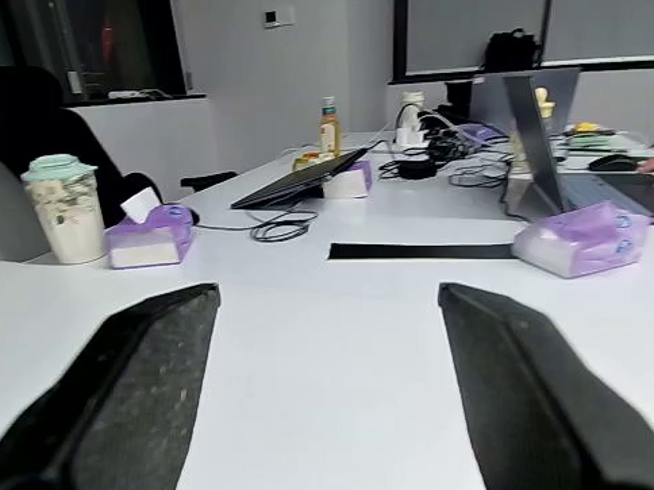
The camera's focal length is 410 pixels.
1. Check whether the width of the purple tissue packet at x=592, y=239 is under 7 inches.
yep
